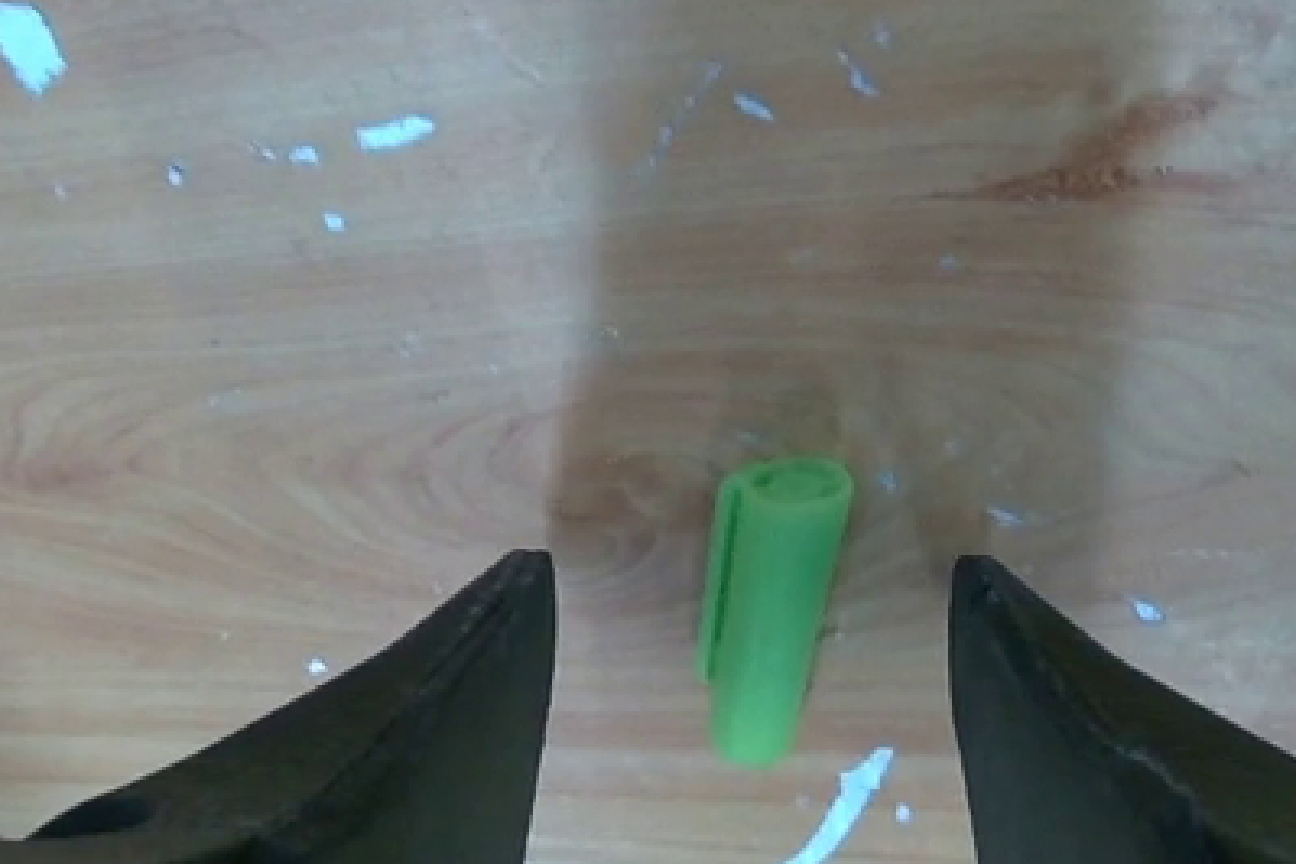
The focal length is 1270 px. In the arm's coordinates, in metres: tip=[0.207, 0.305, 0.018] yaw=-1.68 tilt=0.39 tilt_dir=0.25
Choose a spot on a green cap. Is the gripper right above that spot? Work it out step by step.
Green cap: at (781, 521)
Going straight down, the gripper lands at: (705, 583)
Offset right in the image ≈ 0.010 m
Offset up in the image ≈ 0.012 m
Image right, in the arm's axes = (cos(yaw), sin(yaw)) = (cos(-1.68), sin(-1.68)) = (-0.109, -0.994)
Image up, in the arm's axes = (-sin(yaw), cos(yaw)) = (0.994, -0.109)
Move = offset right × image right + offset up × image up = 0.010 × (-0.109, -0.994) + 0.012 × (0.994, -0.109) = (0.011, -0.011) m
Goal = tip + move = (0.207, 0.305) + (0.011, -0.011) = (0.218, 0.294) m
Length of the move = √(0.011² + (-0.011)²) = 0.016 m
Lined up (within 0.02 m)? 0.016 < 0.02, so yes
